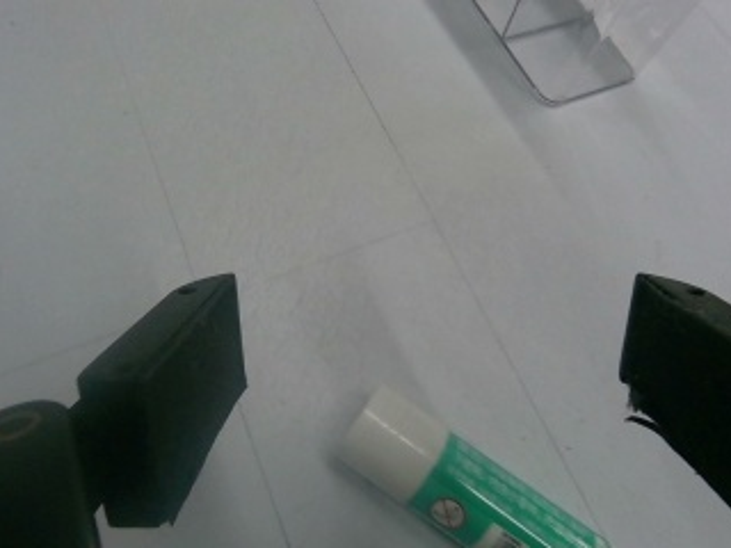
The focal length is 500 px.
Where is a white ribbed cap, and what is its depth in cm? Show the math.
Position in the image: (394, 444)
Edge pixels: (357, 418), (430, 469)
Apparent span = √((430 − 357)² + (469 − 418)²) = 89 px
Real span ≈ 2.6 cm
Distance = focal length × real span ÷ apparent span = 500 × 2.6 ÷ 89 = 14.6 cm
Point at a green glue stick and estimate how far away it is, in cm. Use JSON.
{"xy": [432, 473], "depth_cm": 14.4}
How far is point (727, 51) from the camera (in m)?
0.27
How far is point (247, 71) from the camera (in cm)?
21.5
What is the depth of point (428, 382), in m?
0.18
